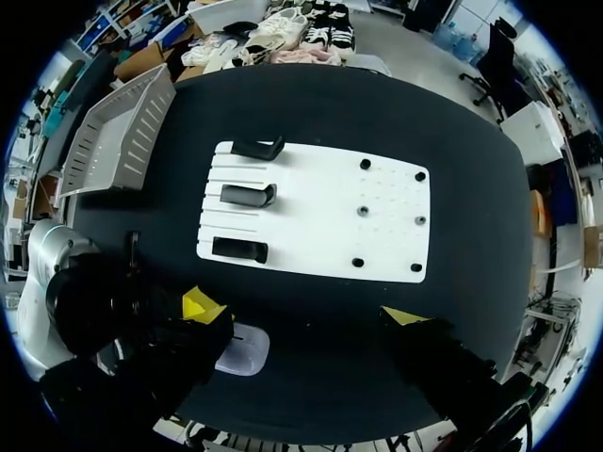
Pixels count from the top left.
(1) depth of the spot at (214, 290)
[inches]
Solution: 9.3 inches
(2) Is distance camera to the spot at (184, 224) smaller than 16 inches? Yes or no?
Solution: yes
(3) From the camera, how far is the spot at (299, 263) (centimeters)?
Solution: 22.9 centimeters
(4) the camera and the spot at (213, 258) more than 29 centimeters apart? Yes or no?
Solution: no
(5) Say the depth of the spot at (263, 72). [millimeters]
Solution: 254 millimeters
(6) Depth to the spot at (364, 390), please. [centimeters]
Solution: 22.7 centimeters
